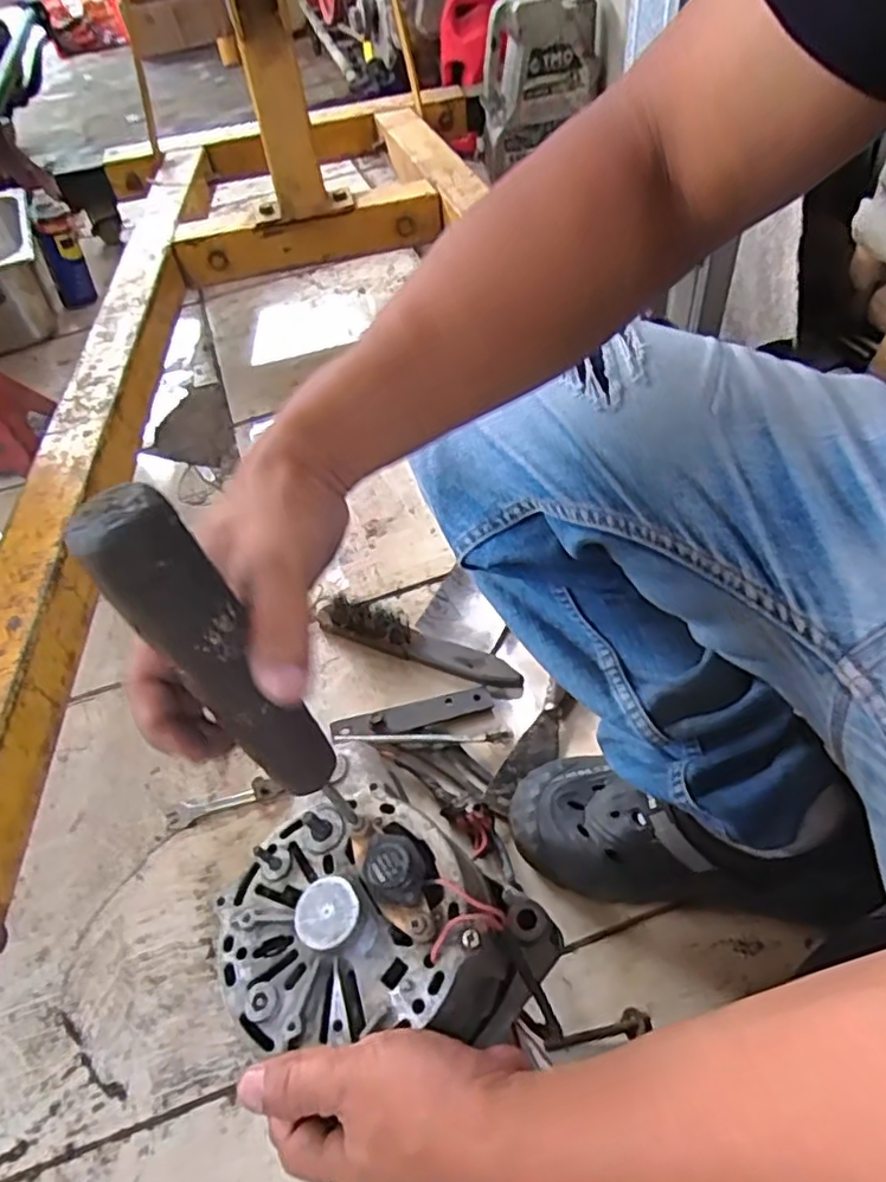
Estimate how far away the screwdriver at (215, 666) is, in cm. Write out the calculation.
Edges: (98, 495), (339, 807)
Real span across the line of sight ≈ 16.3 cm
Span in pixels = √((339 − 98)² + (807 − 495)²) = 394 px
Focal length ≈ 710 px
Depth = focal length × real span / span in pixels = 710 × 16.3 / 394 = 29.4 cm
